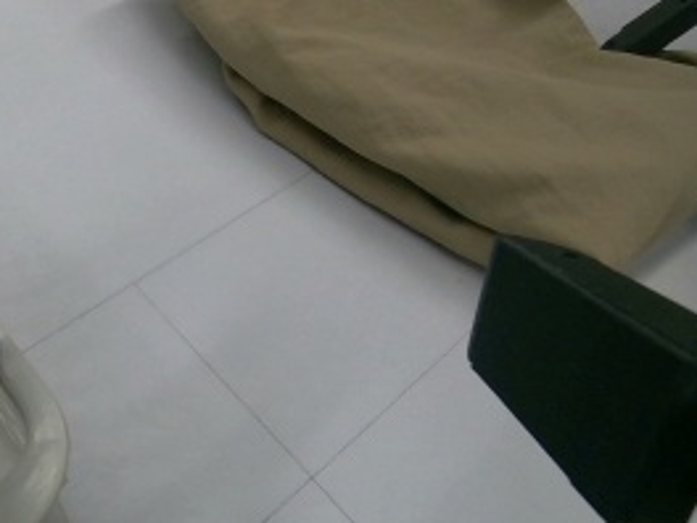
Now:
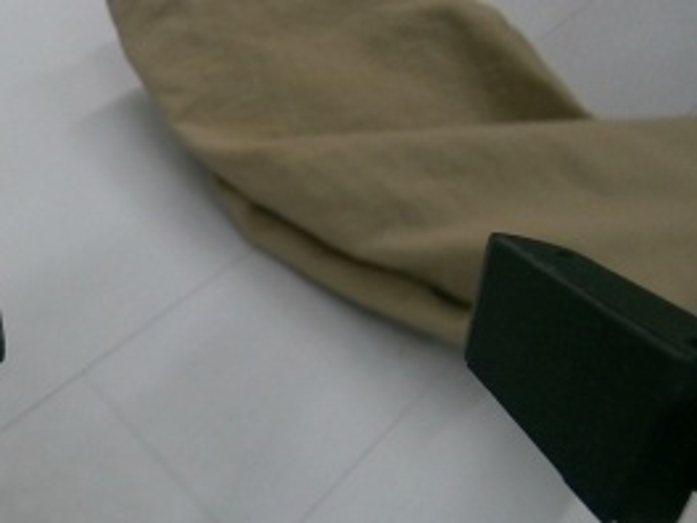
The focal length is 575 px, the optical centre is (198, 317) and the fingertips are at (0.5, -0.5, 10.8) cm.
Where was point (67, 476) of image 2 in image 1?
[119, 381]
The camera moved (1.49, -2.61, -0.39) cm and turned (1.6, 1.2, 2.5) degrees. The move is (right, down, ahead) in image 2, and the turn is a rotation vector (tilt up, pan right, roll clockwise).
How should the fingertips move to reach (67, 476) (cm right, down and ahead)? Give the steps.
Match in image 1: (119, 381)
Lens distortion: small
With the camera's turn undone = (119, 381) rotated by (-1.6, -1.2, -2.5) degrees = (110, 401)
Parallax in y = 401 − 476 = -75 px
Pixels from centre = 401 − 317 = 84 px
Depth = (focal length × move down − pixels from centre × move ahead) / parallax = (575 × (-2.61) − 84 × (-0.39)) / (-75) = (-1500.75 − (-32.76)) / (-75) = -1467.99 / (-75) = 19.6 cm
Right of the camera = (x − centre x) × depth / focal length = (67 − 198) × 19.6 / 575 = -4.5 cm
Down from the camera = (y − centre y) × depth / focal length = (476 − 317) × 19.6 / 575 = 5.4 cm
From the fingertips = (right, down, depth) − fingertips = (-4.5, 5.4, 19.6) − (0.5, -0.5, 10.8) = (-5.0, 5.9, 8.8) cm
Between the fingers? no
